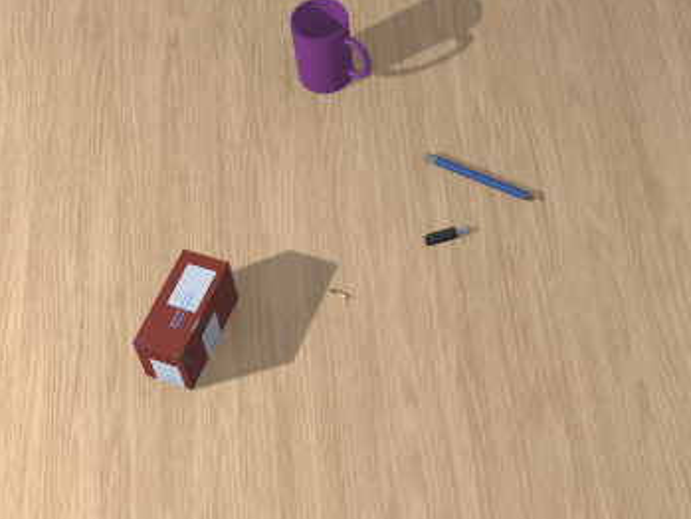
[request] Give an estimate of the distance between the box at pixel (187, 319) and the pen at pixel (478, 177). I need it in m.
[reply] 0.40 metres
[request] Give an estimate of the distance between the spot at (492, 468) and the mug at pixel (325, 56). I need it in m.
[reply] 0.57 metres
[request] Give an estimate of the distance between the spot at (147, 363) and the spot at (234, 105). I need it in m.
[reply] 0.40 metres
[request] Give an estimate of the distance between the spot at (309, 52) and the spot at (214, 131). I need it in m.
[reply] 0.16 metres
[request] Give an estimate of the distance between the spot at (187, 270) and the spot at (198, 373). I need it in m.
[reply] 0.12 metres
[request] Is the spot at (198, 373) more than 3 metres from where the picture was taken? Reply YES or NO.
[reply] NO
[request] Could you estimate how far the mug at pixel (325, 56) is from the camera in m?
[reply] 1.65 metres
